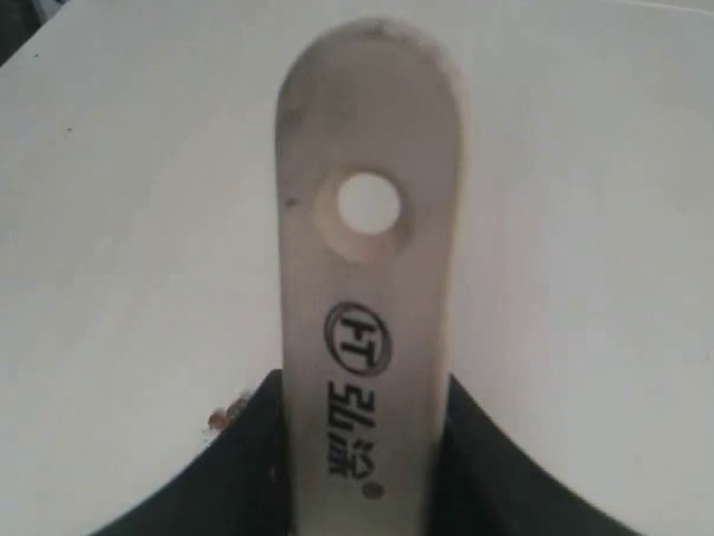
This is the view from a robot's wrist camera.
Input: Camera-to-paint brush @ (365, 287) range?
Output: From the lens, the paint brush @ (365, 287) is about 7.7 centimeters away.
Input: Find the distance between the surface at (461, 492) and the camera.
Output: The z-distance from the camera to the surface at (461, 492) is 8.4 centimeters.
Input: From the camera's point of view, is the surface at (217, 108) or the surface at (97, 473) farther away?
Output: Between the surface at (97, 473) and the surface at (217, 108), the greater distance from the camera belongs to the surface at (217, 108).
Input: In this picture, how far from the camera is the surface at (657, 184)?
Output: From where the picture was taken, the surface at (657, 184) is about 45.8 centimeters away.
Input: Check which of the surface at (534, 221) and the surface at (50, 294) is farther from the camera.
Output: Measured from the camera, the farther of the surface at (534, 221) and the surface at (50, 294) is the surface at (534, 221).
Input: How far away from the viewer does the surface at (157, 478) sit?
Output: The camera is separated from the surface at (157, 478) by 29.0 centimeters.
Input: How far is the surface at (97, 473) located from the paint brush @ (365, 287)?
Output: The distance of the surface at (97, 473) from the paint brush @ (365, 287) is about 26.5 centimeters.
